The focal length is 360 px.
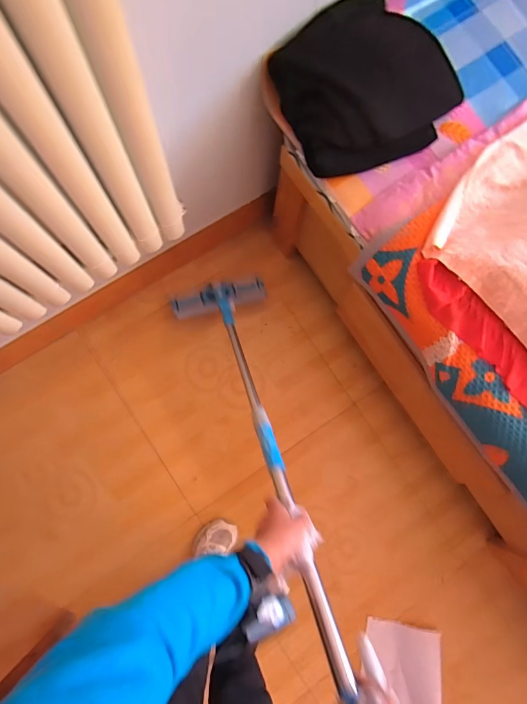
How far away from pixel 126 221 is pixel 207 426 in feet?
2.071

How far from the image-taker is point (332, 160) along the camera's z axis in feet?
2.494

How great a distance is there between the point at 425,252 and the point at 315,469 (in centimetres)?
68.3

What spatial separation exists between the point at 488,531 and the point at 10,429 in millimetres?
1502

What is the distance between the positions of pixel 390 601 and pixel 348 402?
627 mm

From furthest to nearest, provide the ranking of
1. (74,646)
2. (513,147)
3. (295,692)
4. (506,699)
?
(506,699) > (295,692) > (513,147) > (74,646)

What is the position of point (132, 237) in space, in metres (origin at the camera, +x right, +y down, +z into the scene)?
(-0.276, -0.235, 0.786)

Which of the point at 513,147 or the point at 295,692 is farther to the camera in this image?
the point at 295,692

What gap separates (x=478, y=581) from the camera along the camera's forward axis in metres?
1.058

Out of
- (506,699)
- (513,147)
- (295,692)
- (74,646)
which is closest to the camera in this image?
(74,646)

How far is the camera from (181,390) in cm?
115.4

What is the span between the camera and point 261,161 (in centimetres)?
110.0

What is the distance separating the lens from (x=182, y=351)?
1170 mm

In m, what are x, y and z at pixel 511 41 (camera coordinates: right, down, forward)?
(0.562, -0.696, 0.886)

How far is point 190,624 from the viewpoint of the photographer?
0.984 feet

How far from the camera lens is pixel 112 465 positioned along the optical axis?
108.8 cm

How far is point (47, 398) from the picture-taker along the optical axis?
44.35 inches

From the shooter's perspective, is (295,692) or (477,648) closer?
(295,692)

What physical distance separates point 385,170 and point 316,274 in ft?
1.362

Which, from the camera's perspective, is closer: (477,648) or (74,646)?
(74,646)

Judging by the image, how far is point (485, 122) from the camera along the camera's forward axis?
824 mm

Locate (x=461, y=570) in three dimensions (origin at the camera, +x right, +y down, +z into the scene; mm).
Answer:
(615, 680, 1068)

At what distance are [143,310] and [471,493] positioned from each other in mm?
1129
